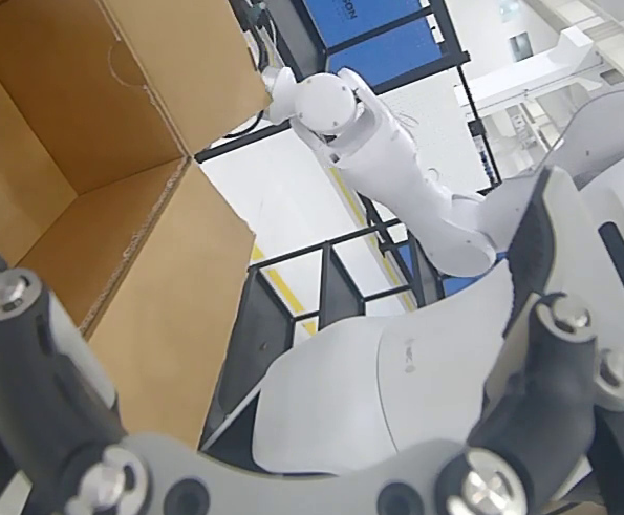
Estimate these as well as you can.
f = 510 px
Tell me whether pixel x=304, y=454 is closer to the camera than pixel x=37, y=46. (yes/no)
No.
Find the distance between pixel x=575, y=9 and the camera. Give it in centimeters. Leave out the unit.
559.0
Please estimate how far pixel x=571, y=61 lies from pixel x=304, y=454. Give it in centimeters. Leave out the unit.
607.3
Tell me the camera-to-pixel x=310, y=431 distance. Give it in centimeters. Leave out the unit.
60.5
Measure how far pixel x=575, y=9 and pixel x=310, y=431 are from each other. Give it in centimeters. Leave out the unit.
667.9
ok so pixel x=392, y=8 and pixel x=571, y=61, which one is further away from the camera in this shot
pixel x=571, y=61
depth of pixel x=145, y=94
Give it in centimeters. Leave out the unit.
48.0
